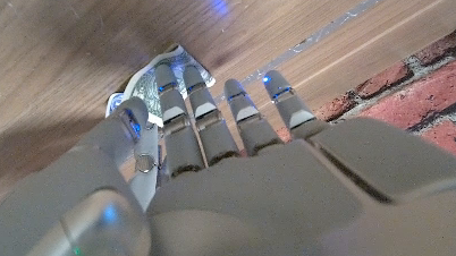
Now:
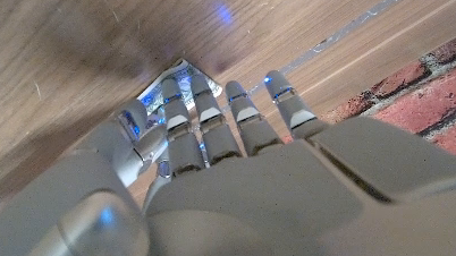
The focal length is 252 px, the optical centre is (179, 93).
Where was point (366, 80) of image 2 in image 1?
[351, 80]
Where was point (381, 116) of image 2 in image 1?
[364, 116]
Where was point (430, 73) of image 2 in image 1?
[412, 74]
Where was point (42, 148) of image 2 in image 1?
[10, 146]
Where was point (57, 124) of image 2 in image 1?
[23, 121]
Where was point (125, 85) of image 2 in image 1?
[94, 83]
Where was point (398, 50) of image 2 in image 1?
[381, 51]
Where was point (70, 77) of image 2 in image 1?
[32, 74]
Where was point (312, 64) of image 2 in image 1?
[292, 63]
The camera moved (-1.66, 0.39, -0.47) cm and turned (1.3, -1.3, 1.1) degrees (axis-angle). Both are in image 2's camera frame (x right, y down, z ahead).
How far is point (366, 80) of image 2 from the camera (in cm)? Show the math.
Same point in image 1: (351, 80)
Lens distortion: small
Corrected for the turn = (351, 80) rotated by (-1.3, 1.3, -1.1) degrees = (359, 82)
Parallax in x = 359 - 366 = -7 px, too small to triangulate
Estimated depth ≈ 39.7 cm
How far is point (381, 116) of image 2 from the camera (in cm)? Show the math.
Same point in image 1: (364, 116)
Lens distortion: small
Corrected for the turn = (364, 116) rotated by (-1.3, 1.3, -1.1) degrees = (374, 119)
Parallax in x = 374 - 381 = -7 px, too small to triangulate
Estimated depth ≈ 41.7 cm
